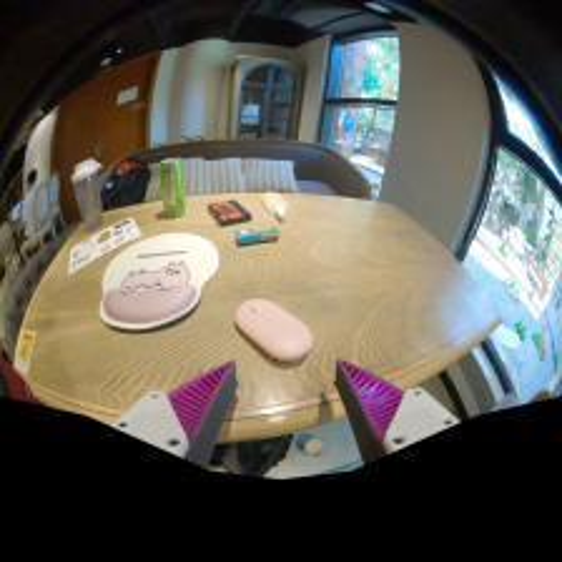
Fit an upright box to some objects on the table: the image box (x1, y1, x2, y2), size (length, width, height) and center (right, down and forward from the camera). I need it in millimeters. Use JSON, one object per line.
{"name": "pink computer mouse", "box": [236, 299, 311, 361], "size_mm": [99, 53, 22], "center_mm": [-10, 59, 258]}

